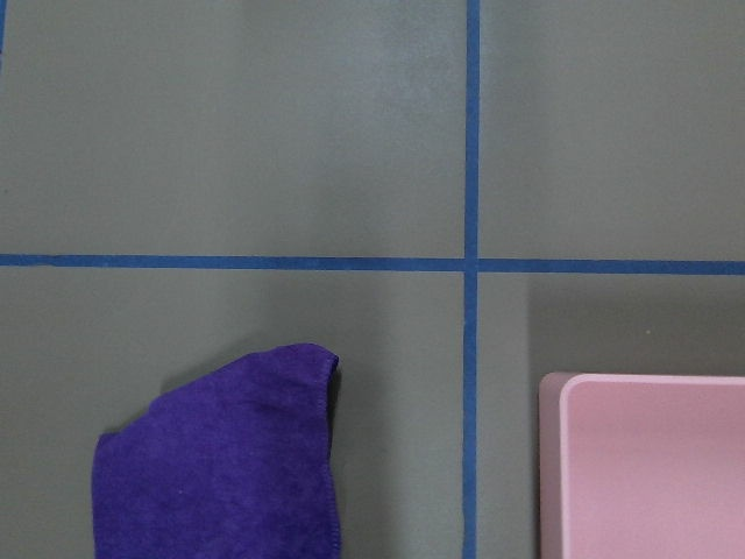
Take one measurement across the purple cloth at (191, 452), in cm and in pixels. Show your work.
Real size ≈ 18.0 cm
Opposite edges: (95, 454), (328, 451)
Apparent size = √((328 - 95)² + (454 - 451)²) = 233 px
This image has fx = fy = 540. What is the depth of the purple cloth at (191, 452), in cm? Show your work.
Depth = focal length · real size / apparent size = 540 · 18.0 / 233 = 41.7 cm
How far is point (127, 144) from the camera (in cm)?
44.1
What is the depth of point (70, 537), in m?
0.424
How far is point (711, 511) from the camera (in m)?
0.370
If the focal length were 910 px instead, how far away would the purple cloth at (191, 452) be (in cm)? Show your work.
Depth = focal length · real size / apparent size = 910 · 18.0 / 233 = 70.3 cm
